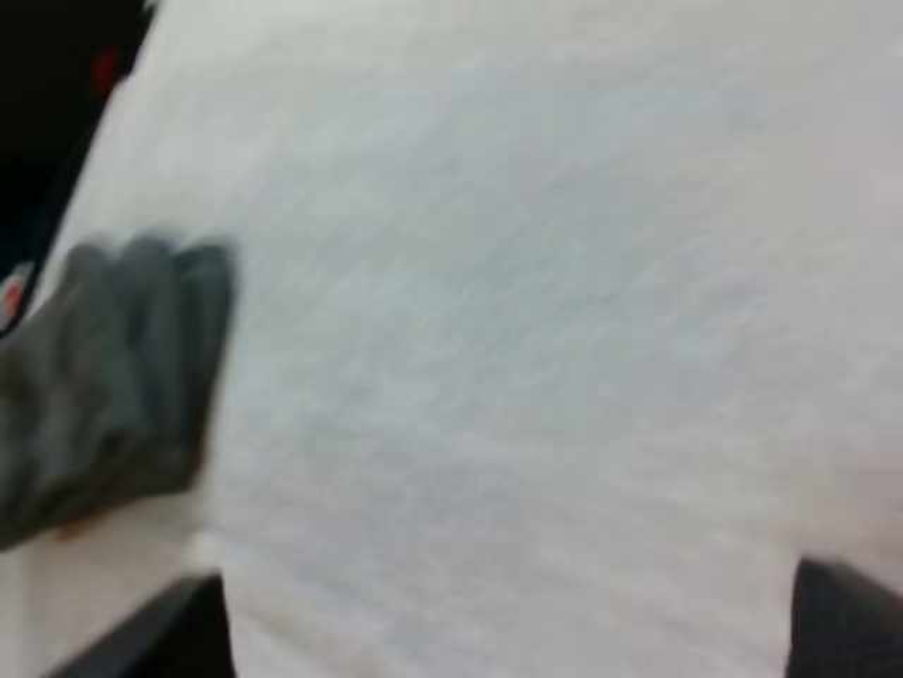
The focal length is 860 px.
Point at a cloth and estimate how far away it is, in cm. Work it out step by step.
Location: (107, 375)
Edge pixels: (116, 260), (116, 506)
Size in pixels = 506 − 260 = 246 px
Physical size ≈ 15.1 cm
Distance = focal length × physical size / size in pixels = 860 × 15.1 / 246 = 52.8 cm
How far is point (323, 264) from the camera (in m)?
0.497
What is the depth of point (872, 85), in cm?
33.4
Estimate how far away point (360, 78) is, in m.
0.518
